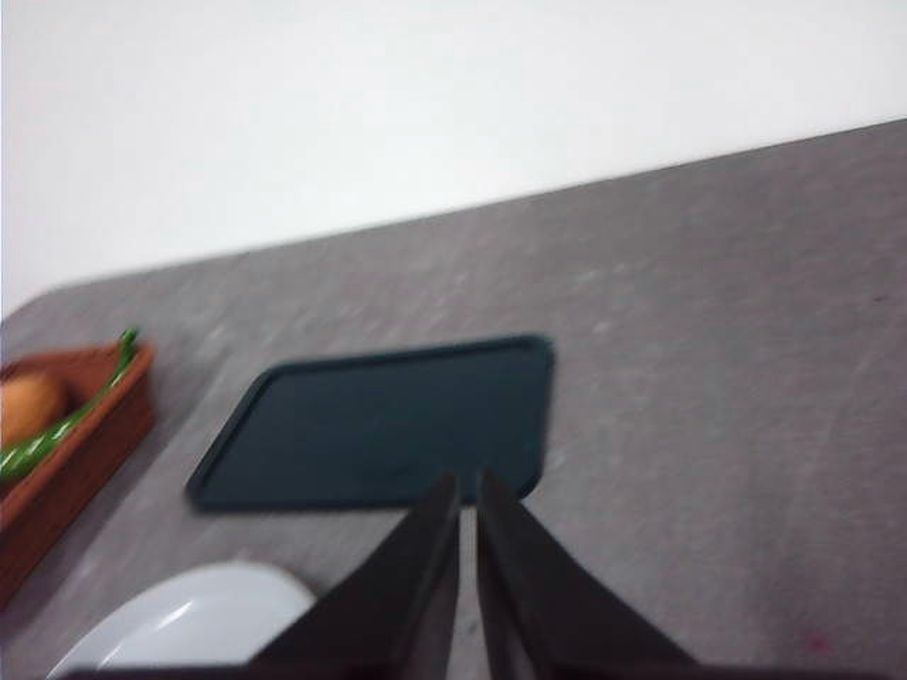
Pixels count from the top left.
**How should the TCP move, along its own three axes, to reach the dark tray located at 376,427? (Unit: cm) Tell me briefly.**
You'd move 6.6 cm left, 16.1 cm down and 31.4 cm forward.

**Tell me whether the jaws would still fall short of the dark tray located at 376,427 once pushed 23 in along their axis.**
no

